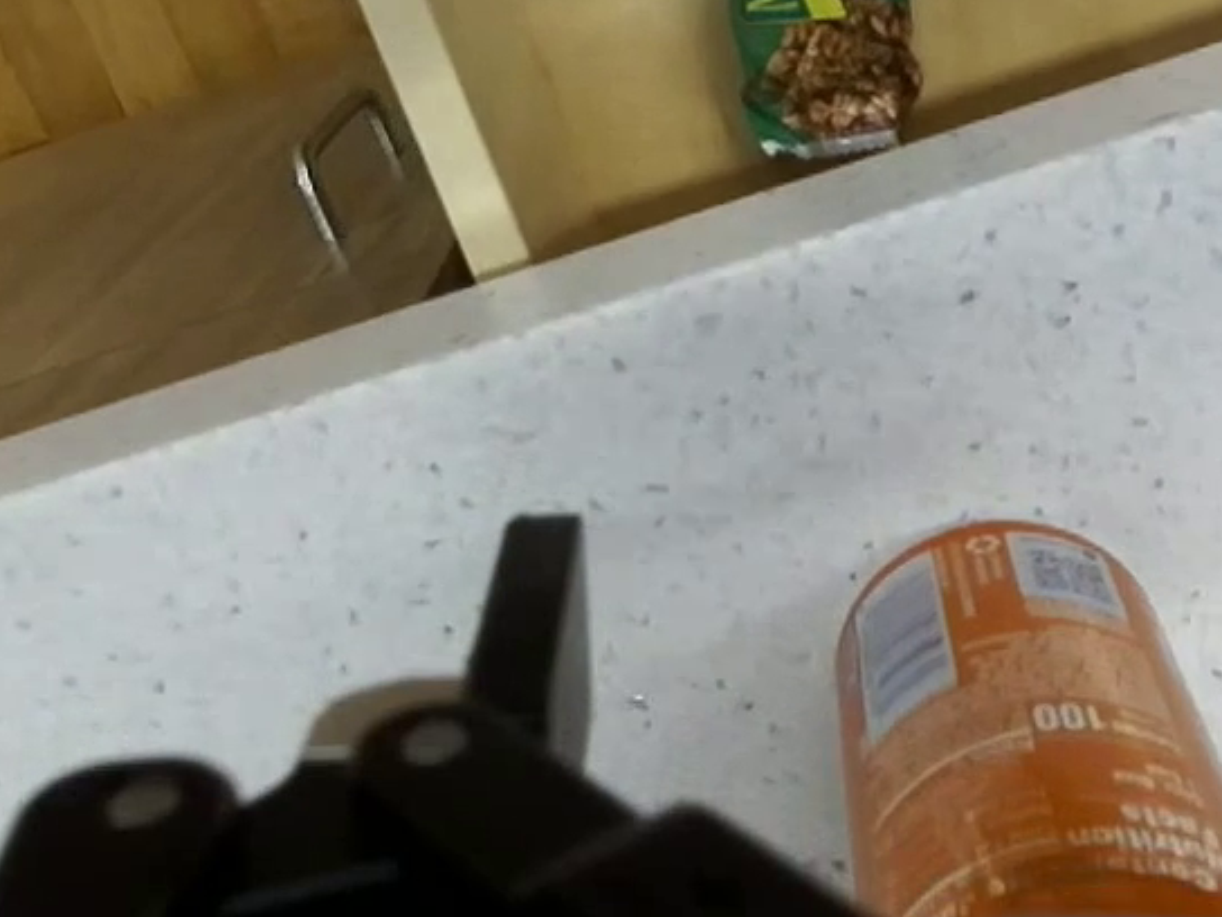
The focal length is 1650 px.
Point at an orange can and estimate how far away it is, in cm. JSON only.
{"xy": [1038, 803], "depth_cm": 21.1}
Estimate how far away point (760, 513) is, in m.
0.276
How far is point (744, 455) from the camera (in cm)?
27.1
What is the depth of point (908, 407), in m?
0.269
